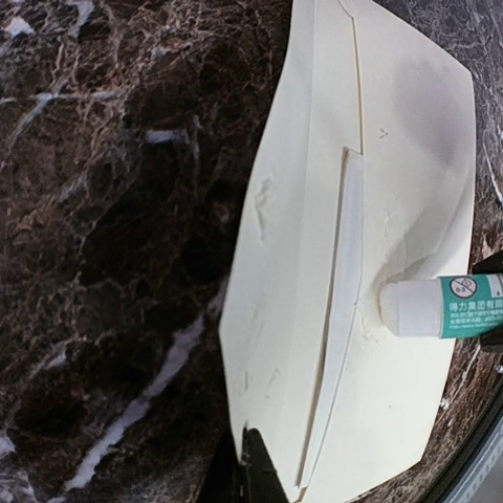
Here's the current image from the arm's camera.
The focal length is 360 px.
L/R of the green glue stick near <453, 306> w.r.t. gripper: right
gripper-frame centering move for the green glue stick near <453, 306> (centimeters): 7 right, then 3 up
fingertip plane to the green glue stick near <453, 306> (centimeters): 3
